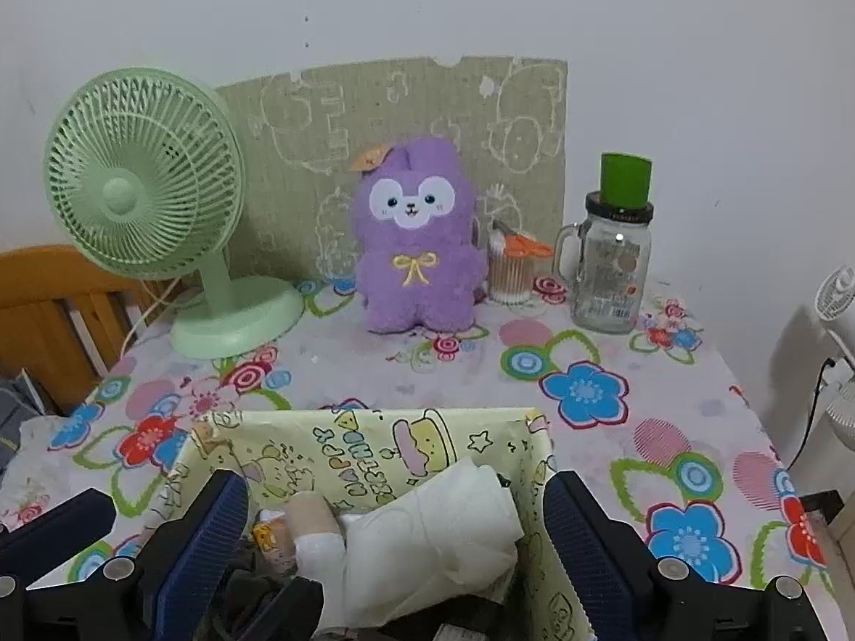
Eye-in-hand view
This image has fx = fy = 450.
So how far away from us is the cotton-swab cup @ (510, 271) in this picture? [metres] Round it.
0.49 metres.
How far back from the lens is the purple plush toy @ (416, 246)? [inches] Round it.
17 inches.
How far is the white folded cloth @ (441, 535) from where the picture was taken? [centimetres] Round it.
18 centimetres.
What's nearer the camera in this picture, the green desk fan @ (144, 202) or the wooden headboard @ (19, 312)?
The green desk fan.
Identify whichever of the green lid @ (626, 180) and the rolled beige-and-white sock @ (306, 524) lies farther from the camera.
The green lid.
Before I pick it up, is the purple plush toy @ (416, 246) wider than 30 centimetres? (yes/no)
No.
